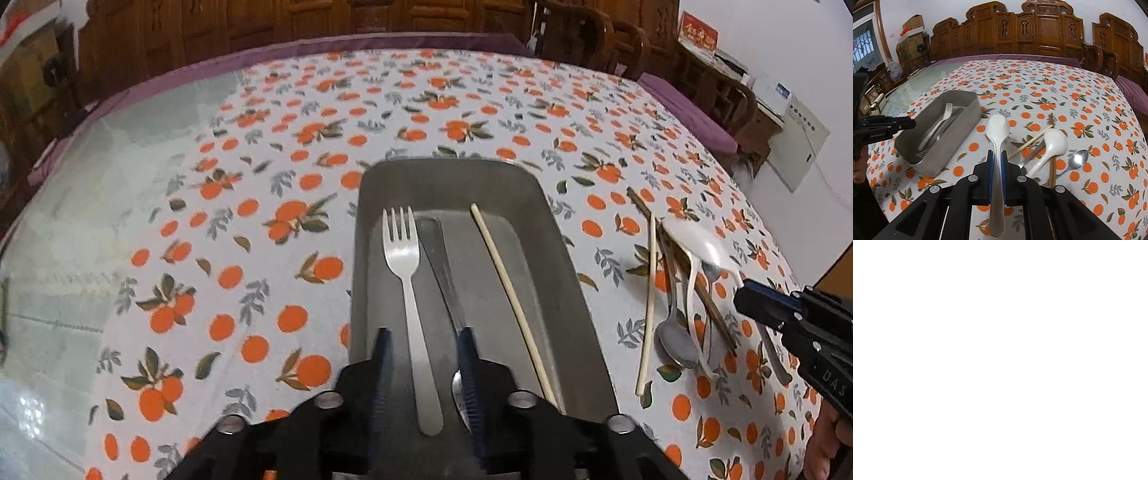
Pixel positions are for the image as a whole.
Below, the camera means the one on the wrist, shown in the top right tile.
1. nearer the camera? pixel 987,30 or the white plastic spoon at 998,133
the white plastic spoon at 998,133
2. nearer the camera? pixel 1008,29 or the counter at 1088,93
the counter at 1088,93
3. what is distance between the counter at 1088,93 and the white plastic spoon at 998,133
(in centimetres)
36.6 centimetres
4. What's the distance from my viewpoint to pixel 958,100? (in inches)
12.7 inches
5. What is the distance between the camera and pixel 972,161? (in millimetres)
210 millimetres
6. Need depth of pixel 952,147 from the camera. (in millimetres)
217 millimetres
